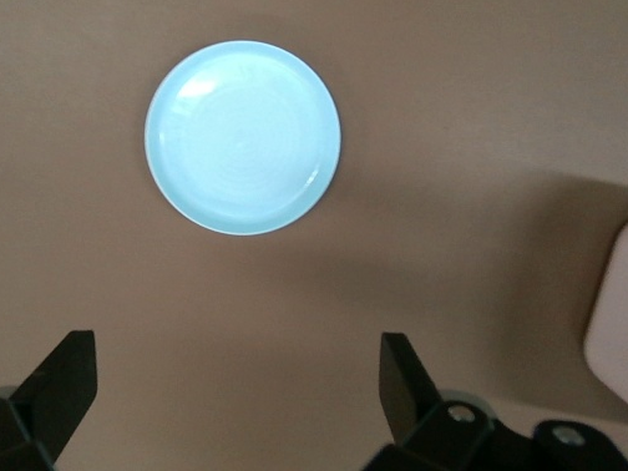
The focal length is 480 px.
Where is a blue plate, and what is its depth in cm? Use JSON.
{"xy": [242, 137], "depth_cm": 47.4}
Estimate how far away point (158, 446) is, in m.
0.517
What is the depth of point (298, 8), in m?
0.467
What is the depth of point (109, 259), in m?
0.488
